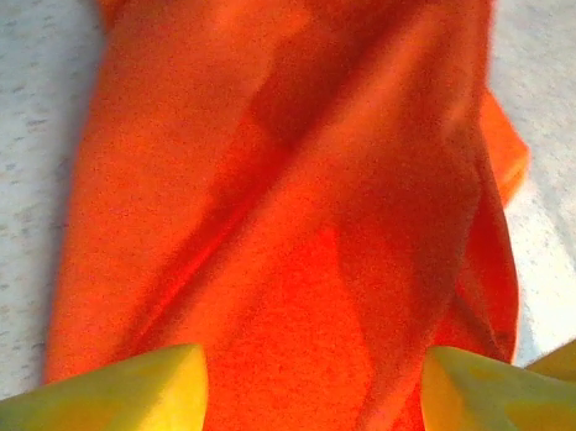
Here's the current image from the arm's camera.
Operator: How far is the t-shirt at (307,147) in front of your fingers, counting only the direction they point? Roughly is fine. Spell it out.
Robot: sixteen centimetres
